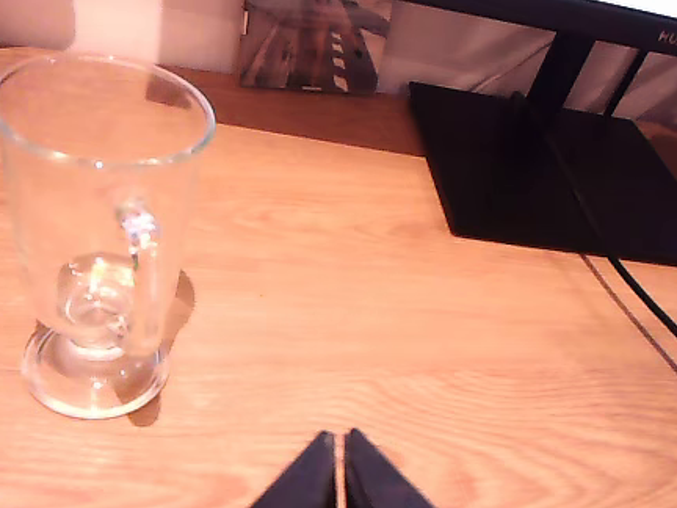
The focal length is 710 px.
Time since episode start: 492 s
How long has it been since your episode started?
492 seconds
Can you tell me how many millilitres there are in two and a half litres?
There are 2,500 millilitres in two and a half litres.
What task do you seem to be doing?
I may be about to reach for the clear glass mug, though the photo alone doesn't make the task certain.
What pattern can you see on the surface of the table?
Light wood grain
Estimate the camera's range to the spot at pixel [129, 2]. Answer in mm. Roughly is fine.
467 mm.
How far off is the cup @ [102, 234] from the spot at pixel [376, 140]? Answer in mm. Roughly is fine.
302 mm.
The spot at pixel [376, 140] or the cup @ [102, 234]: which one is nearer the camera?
The cup @ [102, 234].
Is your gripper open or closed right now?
My gripper looks almost fully closed, with only a narrow gap between the fingertips.
